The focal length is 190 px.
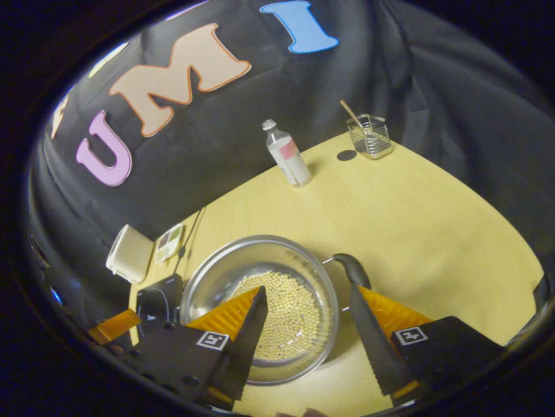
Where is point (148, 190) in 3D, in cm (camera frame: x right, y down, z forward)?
(-46.8, -7.3, 54.5)

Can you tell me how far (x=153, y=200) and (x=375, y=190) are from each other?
69.7 cm

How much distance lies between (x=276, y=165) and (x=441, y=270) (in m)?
0.557

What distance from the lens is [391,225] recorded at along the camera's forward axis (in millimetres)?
263

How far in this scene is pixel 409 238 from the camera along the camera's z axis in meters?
0.228

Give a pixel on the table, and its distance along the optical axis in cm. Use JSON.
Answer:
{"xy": [443, 231], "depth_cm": 19.8}

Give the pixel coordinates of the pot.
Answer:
[258, 284]

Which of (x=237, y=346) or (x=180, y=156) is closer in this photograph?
(x=237, y=346)

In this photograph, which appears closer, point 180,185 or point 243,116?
point 243,116

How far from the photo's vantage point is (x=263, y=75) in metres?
0.380

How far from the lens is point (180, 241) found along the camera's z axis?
0.581m

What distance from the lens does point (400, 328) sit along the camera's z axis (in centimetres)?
6.2

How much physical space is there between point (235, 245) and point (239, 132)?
382 millimetres

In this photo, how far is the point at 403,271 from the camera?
0.659 feet

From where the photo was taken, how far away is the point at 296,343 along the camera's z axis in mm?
188

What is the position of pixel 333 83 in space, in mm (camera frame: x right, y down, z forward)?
(148, -428, 413)

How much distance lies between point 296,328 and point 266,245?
148mm

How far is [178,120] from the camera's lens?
426 mm

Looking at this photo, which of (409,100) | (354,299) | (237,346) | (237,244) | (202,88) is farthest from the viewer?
(409,100)
